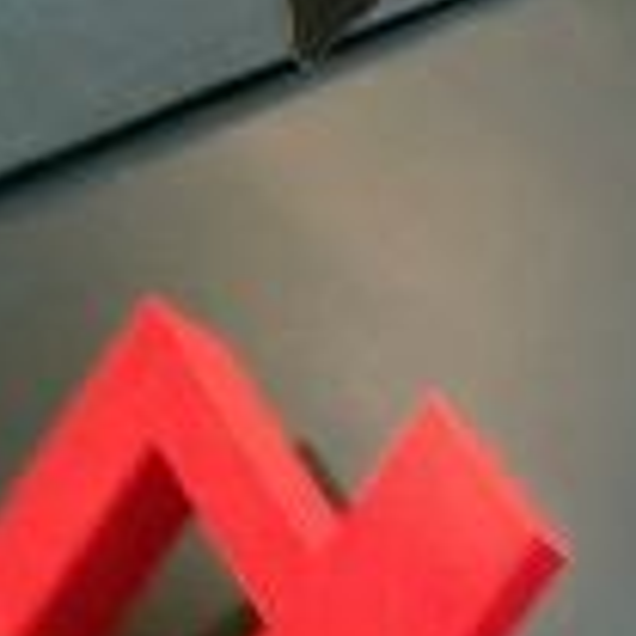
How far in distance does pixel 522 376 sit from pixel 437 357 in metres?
0.030

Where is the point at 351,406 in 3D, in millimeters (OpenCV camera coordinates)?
(11, 21, 304)

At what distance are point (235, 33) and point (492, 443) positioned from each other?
0.514 ft

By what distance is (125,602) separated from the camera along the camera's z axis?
235 mm

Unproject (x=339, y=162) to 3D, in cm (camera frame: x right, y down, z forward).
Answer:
(0.9, -4.4, 36.6)

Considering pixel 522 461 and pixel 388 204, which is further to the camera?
pixel 388 204

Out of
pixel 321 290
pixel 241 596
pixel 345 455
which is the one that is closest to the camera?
pixel 241 596

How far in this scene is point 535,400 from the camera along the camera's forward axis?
1.028 feet

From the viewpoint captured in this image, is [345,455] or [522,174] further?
[522,174]

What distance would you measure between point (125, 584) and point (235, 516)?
46mm

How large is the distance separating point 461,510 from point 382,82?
0.785 feet

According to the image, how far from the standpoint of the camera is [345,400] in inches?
12.03

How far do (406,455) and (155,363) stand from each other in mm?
62

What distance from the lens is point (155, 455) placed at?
0.708 ft

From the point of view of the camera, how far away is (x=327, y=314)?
12.75 inches

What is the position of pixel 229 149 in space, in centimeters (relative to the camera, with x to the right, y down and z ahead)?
(-3.1, -4.6, 36.2)

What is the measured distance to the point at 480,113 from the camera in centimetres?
39.2

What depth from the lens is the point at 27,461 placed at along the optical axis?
28.3 centimetres

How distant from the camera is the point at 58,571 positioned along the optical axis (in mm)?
216

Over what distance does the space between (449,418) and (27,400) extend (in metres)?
0.156

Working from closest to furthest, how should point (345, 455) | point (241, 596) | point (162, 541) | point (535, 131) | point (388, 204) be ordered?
point (162, 541), point (241, 596), point (345, 455), point (388, 204), point (535, 131)

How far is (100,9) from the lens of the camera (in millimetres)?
348

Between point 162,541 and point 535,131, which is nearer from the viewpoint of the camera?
point 162,541
